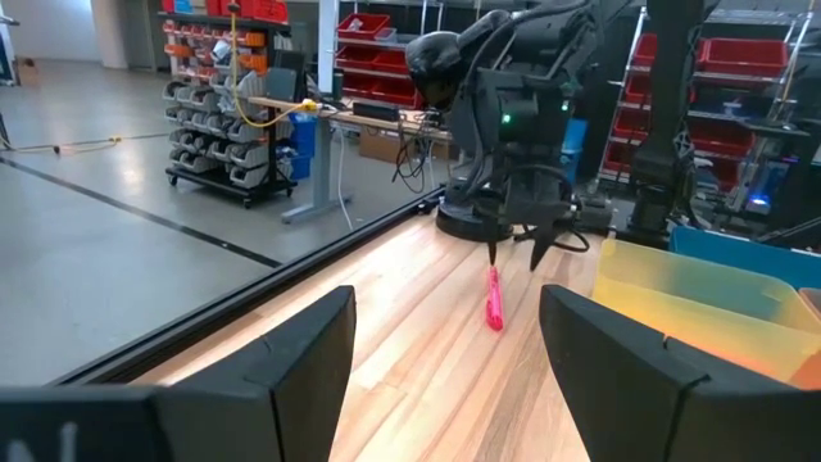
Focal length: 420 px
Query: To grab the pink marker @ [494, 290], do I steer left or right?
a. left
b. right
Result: b
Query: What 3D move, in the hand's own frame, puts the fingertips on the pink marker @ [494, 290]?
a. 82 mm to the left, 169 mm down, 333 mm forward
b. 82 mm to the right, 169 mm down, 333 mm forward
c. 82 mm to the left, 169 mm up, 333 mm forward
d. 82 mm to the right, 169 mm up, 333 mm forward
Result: b
